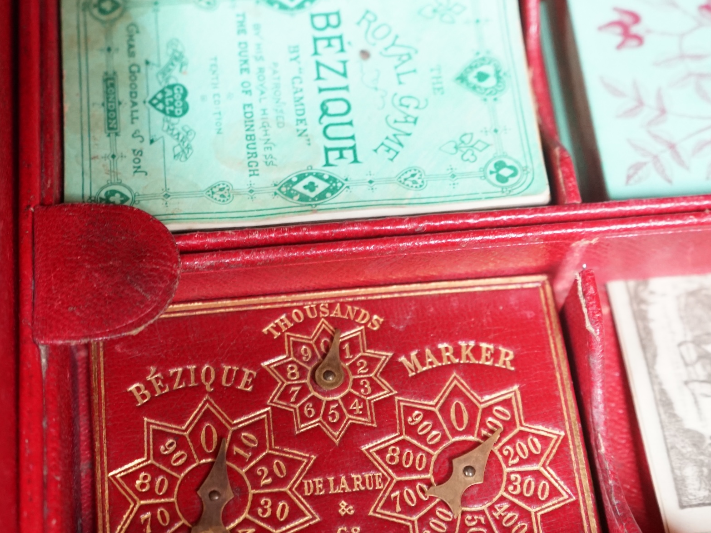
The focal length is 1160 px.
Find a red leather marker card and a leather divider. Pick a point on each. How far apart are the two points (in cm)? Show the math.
Red leather marker card: pixel (338, 456), depth ~ 22.3 cm
Leather divider: pixel (598, 440), depth ~ 22.6 cm
Difference in the image plane ~ 5.1 cm
Depth difference = 22.6 - 22.3 = 0.3 cm
Straight-line distance = sqrt(difference in the image plane**2 + depth difference**2) = sqrt(5.1**2 + 0.3**2) = 5.1 cm
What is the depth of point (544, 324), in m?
0.233
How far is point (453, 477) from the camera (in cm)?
22.1
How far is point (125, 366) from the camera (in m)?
0.227
